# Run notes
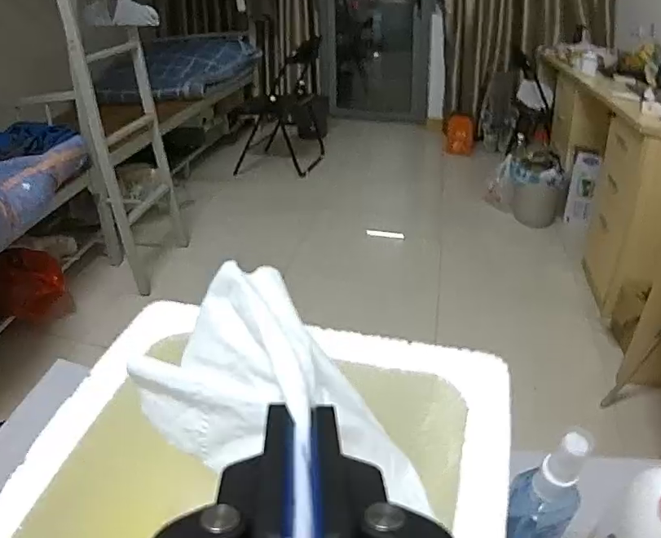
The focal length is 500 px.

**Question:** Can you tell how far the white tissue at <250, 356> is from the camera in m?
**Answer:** 0.14

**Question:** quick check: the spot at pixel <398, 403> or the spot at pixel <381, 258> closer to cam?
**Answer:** spot at pixel <398, 403>

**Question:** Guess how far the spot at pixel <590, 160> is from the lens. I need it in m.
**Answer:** 2.12

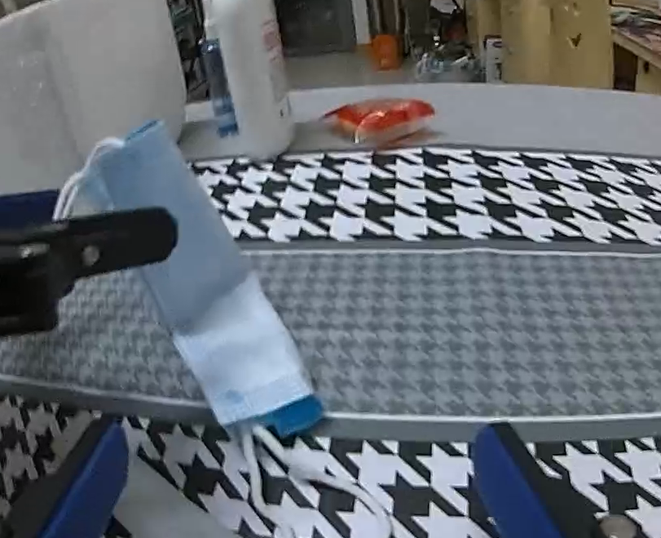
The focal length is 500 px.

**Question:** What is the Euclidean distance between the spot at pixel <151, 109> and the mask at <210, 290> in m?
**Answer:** 0.23

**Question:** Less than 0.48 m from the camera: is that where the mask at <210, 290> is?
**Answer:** Yes.

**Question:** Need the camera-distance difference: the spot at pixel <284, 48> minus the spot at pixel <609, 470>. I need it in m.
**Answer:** 3.68

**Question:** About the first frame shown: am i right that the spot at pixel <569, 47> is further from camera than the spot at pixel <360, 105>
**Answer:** No.

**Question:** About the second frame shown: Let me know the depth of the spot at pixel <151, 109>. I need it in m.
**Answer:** 0.37

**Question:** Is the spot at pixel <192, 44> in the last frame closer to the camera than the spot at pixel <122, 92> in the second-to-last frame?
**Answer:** No.

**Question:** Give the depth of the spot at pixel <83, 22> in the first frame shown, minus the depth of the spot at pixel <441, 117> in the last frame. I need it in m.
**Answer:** 1.29

